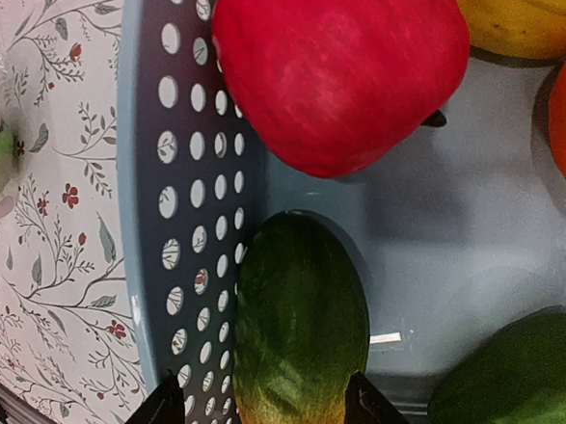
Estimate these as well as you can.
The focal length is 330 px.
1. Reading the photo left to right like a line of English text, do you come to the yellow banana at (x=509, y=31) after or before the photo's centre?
after
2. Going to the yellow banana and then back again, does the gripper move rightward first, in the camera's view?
yes
